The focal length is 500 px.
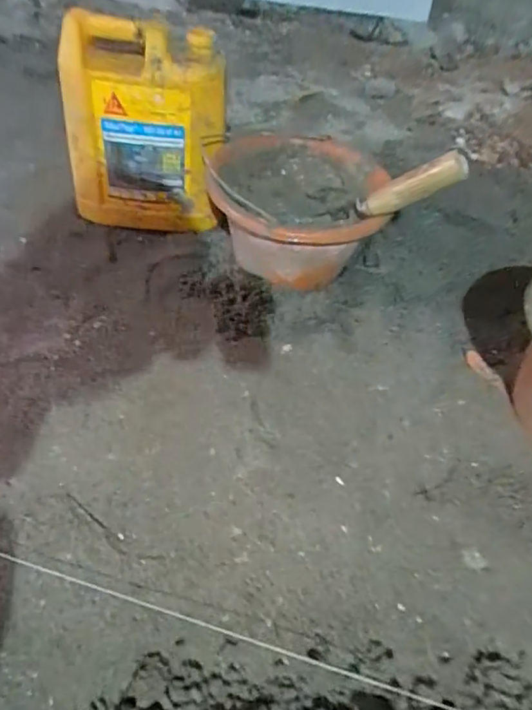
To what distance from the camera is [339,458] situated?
0.591 metres

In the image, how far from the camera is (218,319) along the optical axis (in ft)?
2.284

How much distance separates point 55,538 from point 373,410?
1.274 ft

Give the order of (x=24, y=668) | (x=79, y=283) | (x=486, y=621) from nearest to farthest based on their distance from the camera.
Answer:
(x=24, y=668) < (x=486, y=621) < (x=79, y=283)

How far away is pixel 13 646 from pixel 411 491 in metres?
0.425

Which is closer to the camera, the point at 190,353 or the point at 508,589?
the point at 508,589

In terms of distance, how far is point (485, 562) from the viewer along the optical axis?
52.1cm

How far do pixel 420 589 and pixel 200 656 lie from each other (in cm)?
22.6

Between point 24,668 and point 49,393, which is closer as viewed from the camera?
point 24,668

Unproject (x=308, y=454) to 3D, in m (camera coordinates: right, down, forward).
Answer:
(0.050, 0.118, 0.593)

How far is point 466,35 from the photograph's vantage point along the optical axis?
145.9 centimetres

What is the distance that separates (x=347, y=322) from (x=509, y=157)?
26.49 inches

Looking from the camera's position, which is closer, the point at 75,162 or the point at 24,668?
the point at 24,668

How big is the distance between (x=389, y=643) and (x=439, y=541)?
117 millimetres

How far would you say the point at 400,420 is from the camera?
2.065 feet

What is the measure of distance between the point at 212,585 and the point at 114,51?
2.246 ft

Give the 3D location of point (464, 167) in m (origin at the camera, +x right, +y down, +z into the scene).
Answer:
(0.215, -0.203, 0.542)

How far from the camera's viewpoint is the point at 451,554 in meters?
0.527

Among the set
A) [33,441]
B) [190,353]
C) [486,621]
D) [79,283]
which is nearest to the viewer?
[486,621]

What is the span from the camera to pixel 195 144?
0.707 meters

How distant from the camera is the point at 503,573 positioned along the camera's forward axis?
20.23 inches

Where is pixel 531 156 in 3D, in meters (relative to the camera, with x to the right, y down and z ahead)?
(0.579, -0.433, 1.092)

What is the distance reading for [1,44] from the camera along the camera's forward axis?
49.86 inches
